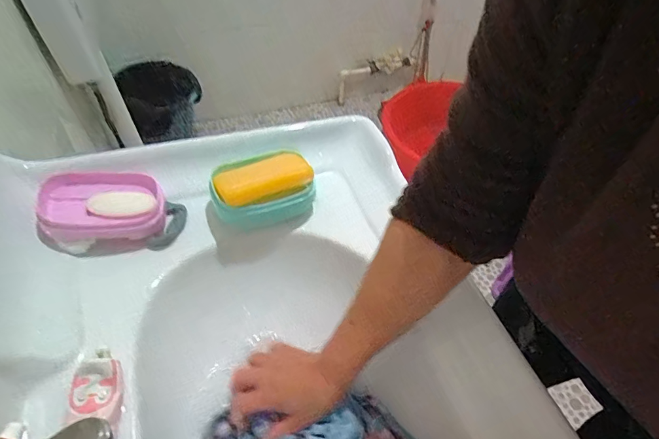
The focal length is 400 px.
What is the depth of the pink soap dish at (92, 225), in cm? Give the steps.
Edge pixels: (35, 210), (165, 202)
Physical size ≈ 14.4 cm
Size in the image = √((165 − 35)² + (210 − 202)²) = 130 px
Distance from the camera = focal length × physical size / size in the image = 400 × 14.4 / 130 = 44.3 cm
